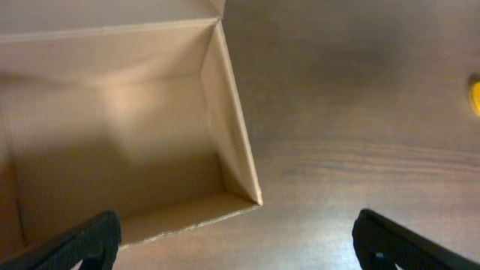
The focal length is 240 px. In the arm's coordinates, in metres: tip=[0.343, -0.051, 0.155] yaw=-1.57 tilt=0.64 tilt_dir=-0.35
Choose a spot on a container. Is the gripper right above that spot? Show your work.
Container: pixel (229, 127)
Spot straight below the gripper: (199, 188)
Gap right in the image ≈ 0.015 m
Gap up in the image ≈ 0.054 m
Image right, in the arm's axes = (cos(yaw), sin(yaw)) = (cos(-1.57), sin(-1.57)) = (0.001, -1.000)
Image up, in the arm's axes = (-sin(yaw), cos(yaw)) = (1.000, 0.001)
Move = gap right × image right + gap up × image up = 0.015 × (0.001, -1.000) + 0.054 × (1.000, 0.001) = (0.054, -0.015) m
New position = tip + move = (0.343, -0.051) + (0.054, -0.015) = (0.397, -0.066) m
Distance to move = √(0.054² + (-0.015)²) = 0.056 m
Lined up (within 0.02 m)? 0.056 ≥ 0.02, so no
